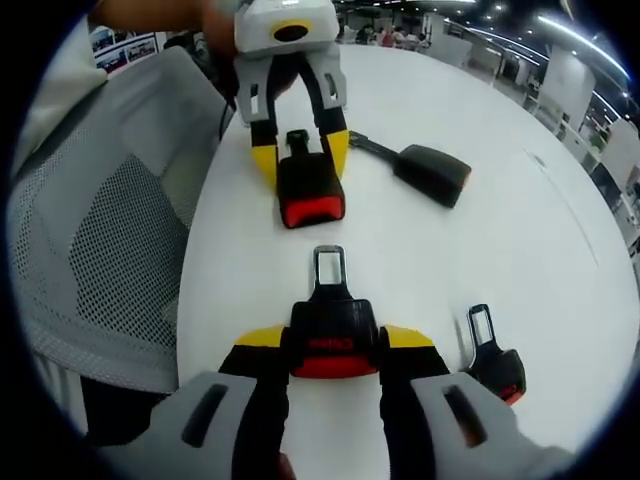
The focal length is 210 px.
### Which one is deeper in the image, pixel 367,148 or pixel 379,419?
pixel 367,148

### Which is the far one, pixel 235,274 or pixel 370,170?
pixel 370,170

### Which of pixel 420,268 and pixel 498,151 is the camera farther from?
pixel 498,151

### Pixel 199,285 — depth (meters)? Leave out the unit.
0.147

